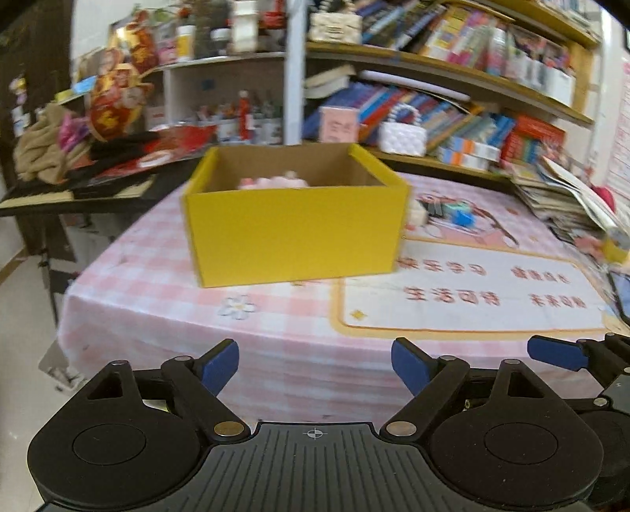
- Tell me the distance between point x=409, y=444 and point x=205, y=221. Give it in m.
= 0.272
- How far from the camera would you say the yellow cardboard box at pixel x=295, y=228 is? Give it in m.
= 0.300
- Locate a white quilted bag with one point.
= x=401, y=136
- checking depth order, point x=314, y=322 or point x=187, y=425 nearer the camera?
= point x=187, y=425
